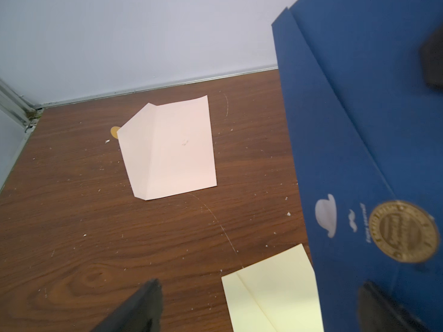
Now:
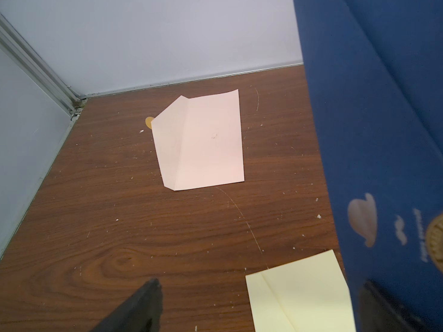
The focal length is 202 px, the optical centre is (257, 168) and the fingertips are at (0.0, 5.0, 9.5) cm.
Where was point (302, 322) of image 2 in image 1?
[276, 315]
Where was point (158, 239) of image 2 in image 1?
[131, 251]
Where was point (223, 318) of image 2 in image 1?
[201, 321]
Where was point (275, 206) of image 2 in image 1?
[248, 208]
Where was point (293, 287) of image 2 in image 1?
[267, 282]
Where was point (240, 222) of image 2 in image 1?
[214, 225]
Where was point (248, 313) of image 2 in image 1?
[226, 312]
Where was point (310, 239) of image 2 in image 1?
[281, 236]
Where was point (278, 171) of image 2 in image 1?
[249, 174]
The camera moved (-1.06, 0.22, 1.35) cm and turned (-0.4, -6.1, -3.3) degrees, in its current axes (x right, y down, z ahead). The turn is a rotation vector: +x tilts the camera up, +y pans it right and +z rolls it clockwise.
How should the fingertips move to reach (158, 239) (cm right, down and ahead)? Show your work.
In image 1: (131, 251)
Lens distortion: small
Without the rotation = (131, 251) rotated by (0.4, 6.1, 3.3) degrees = (155, 238)
Disparity in x = 155 − 158 = -3 px, too small to triangulate
Estimated depth ≈ 27.4 cm
Right of the camera ≈ -13.4 cm
Down from the camera ≈ 8.9 cm
From the fingertips = (right, down, depth) − fingertips = (-13.4, 8.9, 27.4) − (0.0, 5.0, 9.5) = (-13.4, 3.9, 17.9) cm
Between the fingers? no
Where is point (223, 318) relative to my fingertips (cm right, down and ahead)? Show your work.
In image 1: (201, 321)
Lens distortion: small
Without the rotation = (201, 321) rotated by (0.4, 6.1, 3.3) degrees = (215, 312)
Disparity in x = 215 − 223 = -8 px, too small to triangulate
Estimated depth ≈ 22.1 cm
Right of the camera ≈ -3.7 cm
Down from the camera ≈ 15.3 cm
From the fingertips = (right, down, depth) − fingertips = (-3.7, 15.3, 22.1) − (0.0, 5.0, 9.5) = (-3.7, 10.3, 12.6) cm
Between the fingers? no
